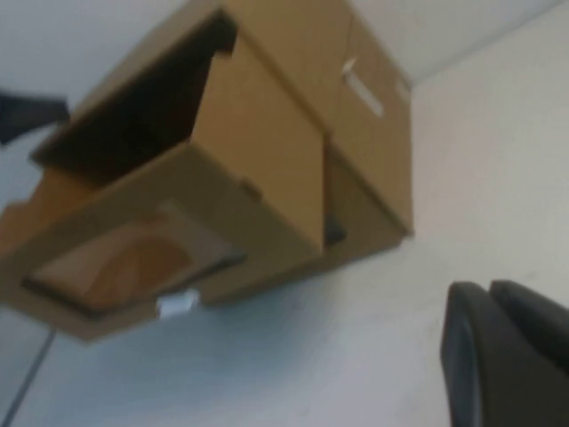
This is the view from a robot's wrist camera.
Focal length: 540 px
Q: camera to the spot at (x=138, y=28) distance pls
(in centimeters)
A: The spot at (x=138, y=28) sits about 67.8 cm away.
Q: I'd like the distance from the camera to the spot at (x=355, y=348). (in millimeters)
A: I'd estimate 448 mm.
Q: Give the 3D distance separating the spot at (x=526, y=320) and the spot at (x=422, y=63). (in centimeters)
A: roughly 60.2 cm
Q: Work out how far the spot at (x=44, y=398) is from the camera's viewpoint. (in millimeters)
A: Maybe 729 mm.
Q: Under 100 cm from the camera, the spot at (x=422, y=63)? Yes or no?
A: Yes.
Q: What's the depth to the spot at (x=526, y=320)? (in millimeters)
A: 90 mm.
